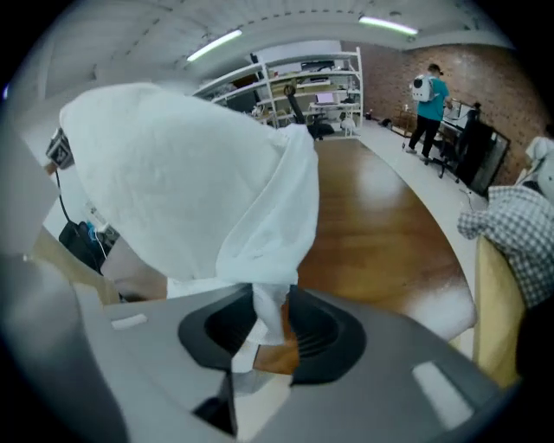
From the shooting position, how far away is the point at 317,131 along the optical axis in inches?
50.57

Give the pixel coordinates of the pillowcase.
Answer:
(190,182)

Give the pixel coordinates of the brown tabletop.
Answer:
(371,233)
